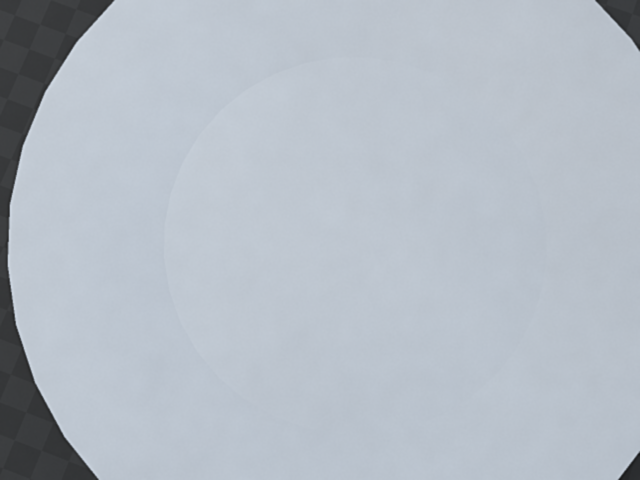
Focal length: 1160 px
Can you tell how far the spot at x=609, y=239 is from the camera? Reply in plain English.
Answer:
Its depth is about 366 mm.
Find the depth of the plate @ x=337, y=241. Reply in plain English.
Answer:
It's about 372 mm away.
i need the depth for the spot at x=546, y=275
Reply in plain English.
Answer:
Roughly 370 mm.
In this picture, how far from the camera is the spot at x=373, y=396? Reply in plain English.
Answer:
I'd estimate 363 mm.
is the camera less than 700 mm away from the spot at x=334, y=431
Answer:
yes
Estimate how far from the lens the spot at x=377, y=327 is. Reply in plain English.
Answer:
Around 367 mm.
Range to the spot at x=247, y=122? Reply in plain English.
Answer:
It's about 379 mm away.
